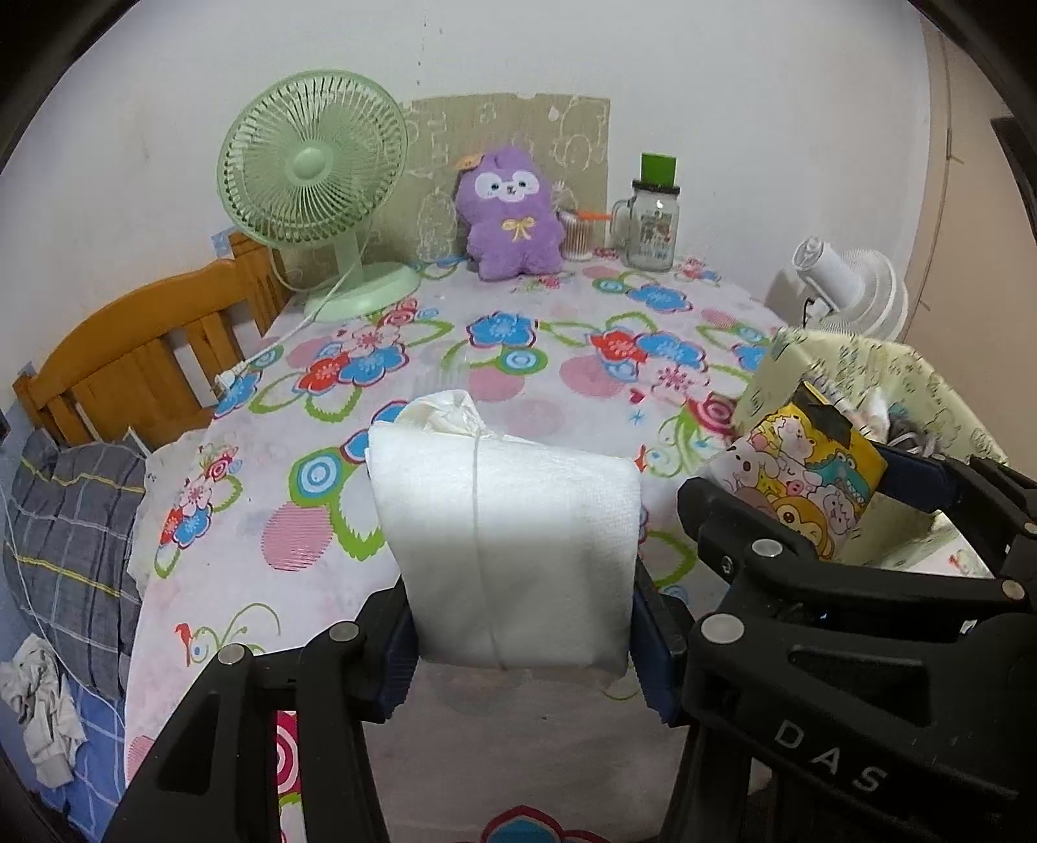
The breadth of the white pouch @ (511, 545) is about 6 centimetres.
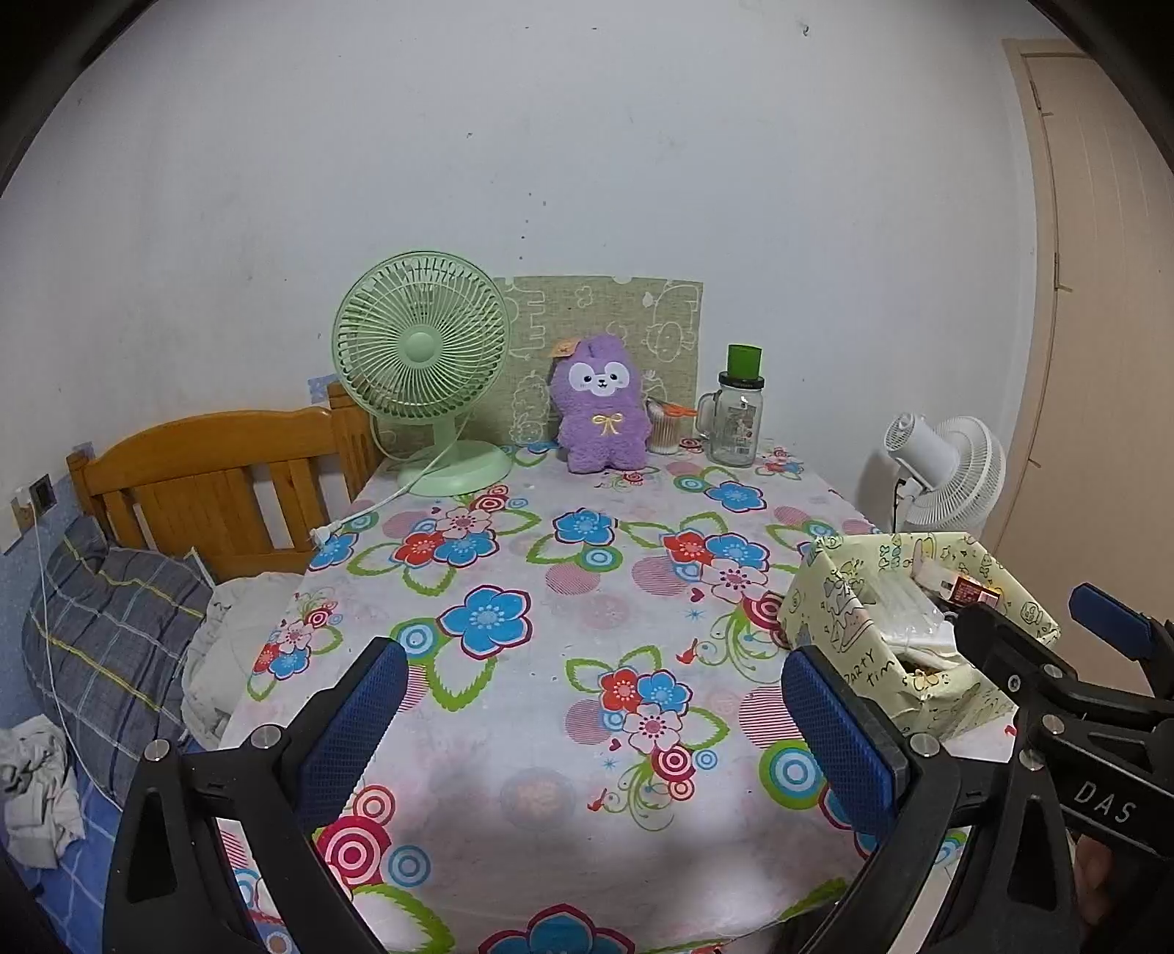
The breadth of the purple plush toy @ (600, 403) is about 13 centimetres.
